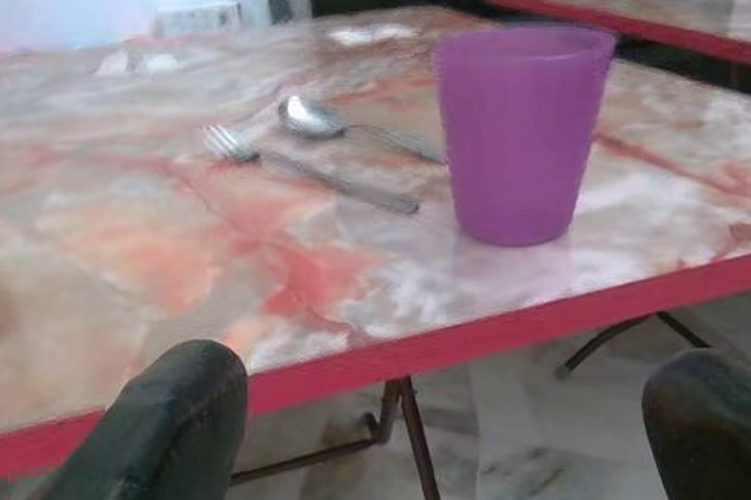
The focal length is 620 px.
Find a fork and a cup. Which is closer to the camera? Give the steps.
Fork: pixel (299, 162), depth: about 38.8 cm
Cup: pixel (520, 133), depth: about 24.0 cm
Comparison: 24.0 < 38.8
Closer: cup
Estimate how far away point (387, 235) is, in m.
0.296
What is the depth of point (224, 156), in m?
0.407
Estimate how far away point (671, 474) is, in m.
0.091
